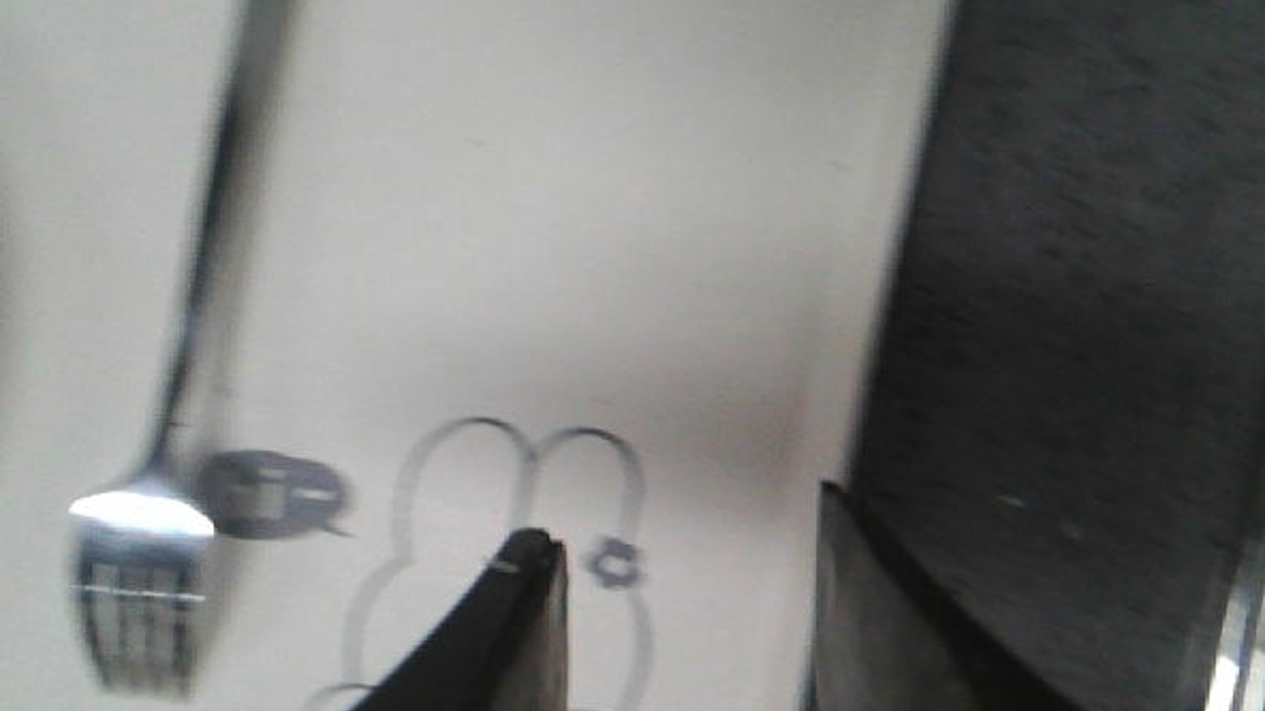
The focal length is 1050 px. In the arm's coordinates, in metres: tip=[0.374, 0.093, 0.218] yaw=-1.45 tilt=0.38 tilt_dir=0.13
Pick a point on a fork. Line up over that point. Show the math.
Fork: pixel (144, 532)
Spot straight below the gripper: (702, 480)
Error right in the image ~ -0.104 m
Error up in the image ~ -0.005 m
Image right, in the arm's axes = (cos(yaw), sin(yaw)) = (cos(-1.45), sin(-1.45)) = (0.121, -0.993)
Image up, in the arm's axes = (-sin(yaw), cos(yaw)) = (0.993, 0.121)
Move = error right * image right + error up * image up = -0.104 * (0.121, -0.993) + (-0.005) * (0.993, 0.121) = (-0.018, 0.103) m
Target = tip + move = (0.374, 0.093) + (-0.018, 0.103) = (0.356, 0.196) m
Length of the move = sqrt((-0.018)**2 + 0.103**2) = 0.105 m
Lined up to begin with (within 0.02 m)? 0.105 >= 0.02, so no
